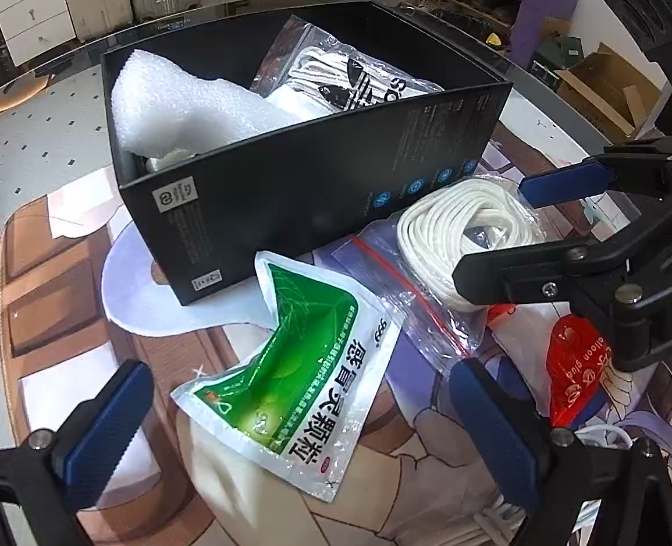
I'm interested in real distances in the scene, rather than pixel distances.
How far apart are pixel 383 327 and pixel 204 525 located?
108 millimetres

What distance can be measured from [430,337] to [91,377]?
0.147 metres

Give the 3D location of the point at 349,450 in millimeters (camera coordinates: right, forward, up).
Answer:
(6, 123, -67)

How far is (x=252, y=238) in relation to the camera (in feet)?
0.436

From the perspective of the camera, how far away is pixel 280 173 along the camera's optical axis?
11.3cm

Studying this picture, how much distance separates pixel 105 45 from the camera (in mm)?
304

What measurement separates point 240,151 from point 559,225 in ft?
0.660

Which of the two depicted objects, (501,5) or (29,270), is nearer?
(29,270)

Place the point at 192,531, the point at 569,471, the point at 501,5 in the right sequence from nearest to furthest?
the point at 569,471 → the point at 192,531 → the point at 501,5

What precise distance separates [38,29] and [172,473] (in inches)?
73.36

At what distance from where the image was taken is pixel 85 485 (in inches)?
2.15

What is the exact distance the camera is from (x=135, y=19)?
3.835ft

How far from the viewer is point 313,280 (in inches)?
5.38

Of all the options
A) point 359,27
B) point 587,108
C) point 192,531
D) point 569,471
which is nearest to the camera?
point 569,471

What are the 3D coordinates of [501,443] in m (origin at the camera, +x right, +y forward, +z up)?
(0.042, 0.075, -0.043)

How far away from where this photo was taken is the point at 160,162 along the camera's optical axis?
10.6 centimetres

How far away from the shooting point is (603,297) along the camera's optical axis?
0.234 feet

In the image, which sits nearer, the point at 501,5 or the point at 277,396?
the point at 277,396

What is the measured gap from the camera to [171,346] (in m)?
0.136

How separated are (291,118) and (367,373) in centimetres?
11.6

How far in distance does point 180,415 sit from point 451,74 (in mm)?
212

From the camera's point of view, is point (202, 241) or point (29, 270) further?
point (29, 270)

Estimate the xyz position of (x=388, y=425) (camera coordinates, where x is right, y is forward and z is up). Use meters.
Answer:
(0.022, 0.131, -0.060)
